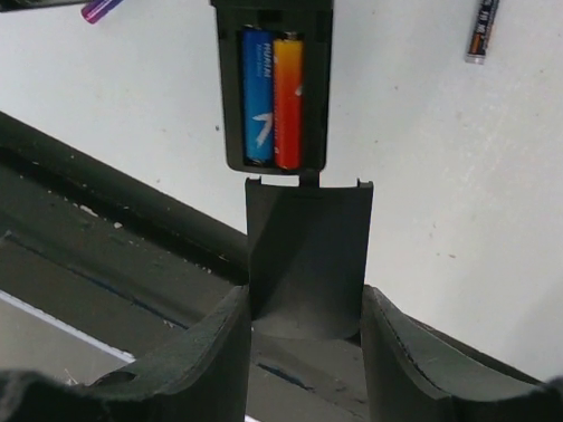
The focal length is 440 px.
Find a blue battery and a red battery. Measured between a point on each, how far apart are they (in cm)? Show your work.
Blue battery: pixel (257, 96), depth ≈ 14.6 cm
Red battery: pixel (287, 98), depth ≈ 14.4 cm
Offset across the image ≈ 1.0 cm
Depth offset = 14.6 - 14.4 = 0.2 cm
Total distance = √(offset across the image² + depth offset²) = √(1.0² + 0.2²) = 1.0 cm
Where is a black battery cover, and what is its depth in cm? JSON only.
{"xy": [307, 252], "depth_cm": 13.5}
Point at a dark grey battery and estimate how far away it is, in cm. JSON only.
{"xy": [485, 19], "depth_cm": 22.3}
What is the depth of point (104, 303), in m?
0.362
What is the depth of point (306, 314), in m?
0.144
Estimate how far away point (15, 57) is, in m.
0.293
